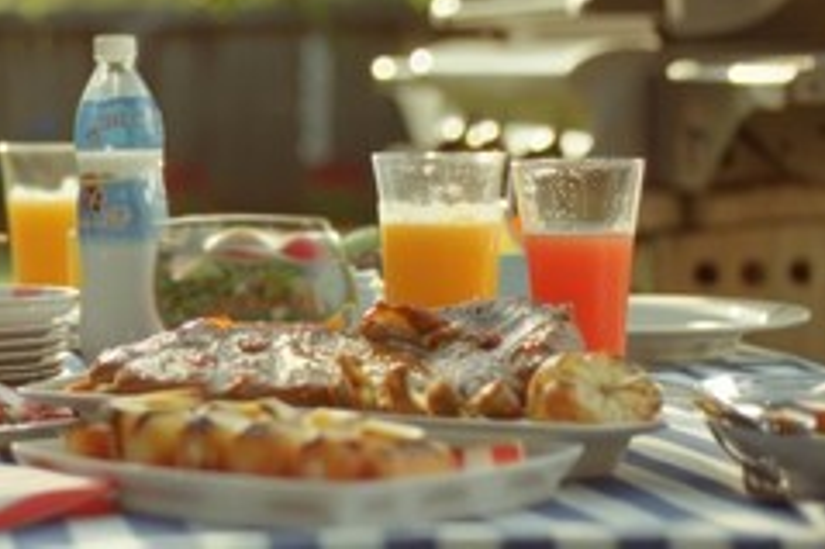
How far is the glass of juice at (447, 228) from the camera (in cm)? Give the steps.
Endpoints: (438, 151), (438, 307)
Actual span ~ 16.4 cm
Span in the image = 307 - 151 = 156 px
Focal length ~ 2920 px
Depth = focal length * actual span / span in the image = 2920 * 16.4 / 156 = 307.0 cm
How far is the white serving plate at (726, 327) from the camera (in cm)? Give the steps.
Endpoints: (626, 317), (812, 317)
Actual span ~ 20.6 cm
Span in the image = 812 - 626 = 186 px
Depth = focal length * actual span / span in the image = 2920 * 20.6 / 186 = 323.4 cm
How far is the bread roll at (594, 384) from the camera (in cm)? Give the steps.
Endpoints: (526, 389), (661, 389)
Actual span ~ 10.2 cm
Span in the image = 661 - 526 = 135 px
Depth = focal length * actual span / span in the image = 2920 * 10.2 / 135 = 220.6 cm
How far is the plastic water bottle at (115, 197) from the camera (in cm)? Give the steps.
Endpoints: (117, 34), (123, 344)
Actual span ~ 33.3 cm
Span in the image = sqrt((123 - 117)**2 + (344 - 34)**2) = 310 px
Depth = focal length * actual span / span in the image = 2920 * 33.3 / 310 = 313.7 cm
